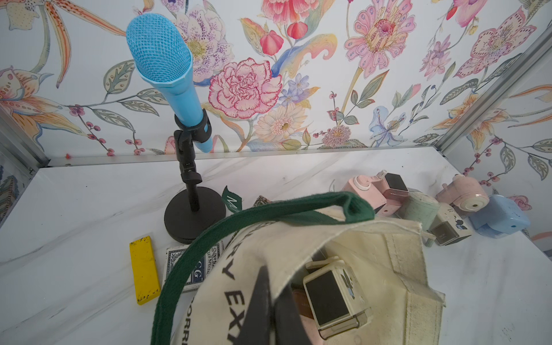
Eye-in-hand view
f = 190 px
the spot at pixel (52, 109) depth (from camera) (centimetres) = 36.0
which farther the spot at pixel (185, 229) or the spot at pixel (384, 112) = spot at pixel (384, 112)
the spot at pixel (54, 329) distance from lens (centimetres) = 25.0
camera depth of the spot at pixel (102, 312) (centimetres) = 26.8
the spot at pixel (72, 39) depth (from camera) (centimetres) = 29.7
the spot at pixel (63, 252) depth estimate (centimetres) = 30.4
